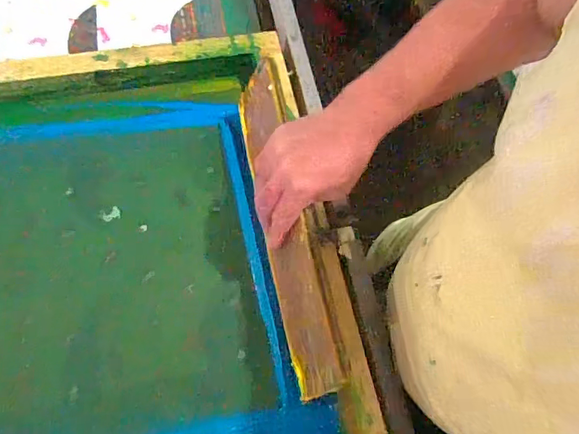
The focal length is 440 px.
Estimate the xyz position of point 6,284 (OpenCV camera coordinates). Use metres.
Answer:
(-0.332, 0.079, 0.512)

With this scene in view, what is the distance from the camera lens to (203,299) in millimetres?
524

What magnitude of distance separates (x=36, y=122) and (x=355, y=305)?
19.37 inches

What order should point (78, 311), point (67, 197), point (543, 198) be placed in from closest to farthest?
point (543, 198)
point (78, 311)
point (67, 197)

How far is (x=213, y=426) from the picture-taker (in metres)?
0.465

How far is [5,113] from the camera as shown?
0.593 m

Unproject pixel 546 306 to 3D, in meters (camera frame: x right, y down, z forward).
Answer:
(0.165, 0.057, 0.284)

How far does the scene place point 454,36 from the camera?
427 millimetres

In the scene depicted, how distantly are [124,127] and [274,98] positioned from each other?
0.233m

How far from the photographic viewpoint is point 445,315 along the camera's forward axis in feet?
1.229

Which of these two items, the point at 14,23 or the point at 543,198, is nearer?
the point at 543,198

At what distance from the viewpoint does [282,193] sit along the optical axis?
1.466 ft

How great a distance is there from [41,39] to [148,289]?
1.502ft

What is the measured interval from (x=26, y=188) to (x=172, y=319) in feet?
0.876

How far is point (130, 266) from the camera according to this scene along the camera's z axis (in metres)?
0.529

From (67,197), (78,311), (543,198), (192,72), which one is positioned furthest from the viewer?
(192,72)

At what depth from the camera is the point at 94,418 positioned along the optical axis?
18.51 inches

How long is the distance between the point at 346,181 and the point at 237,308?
0.203 m

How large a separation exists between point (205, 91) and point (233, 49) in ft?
0.241

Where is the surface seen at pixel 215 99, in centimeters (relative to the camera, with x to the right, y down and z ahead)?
(-11.2, -17.7, 66.2)

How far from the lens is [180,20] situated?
0.715 meters

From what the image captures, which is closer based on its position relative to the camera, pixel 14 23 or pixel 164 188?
pixel 164 188

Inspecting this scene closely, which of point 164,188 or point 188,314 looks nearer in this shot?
point 188,314
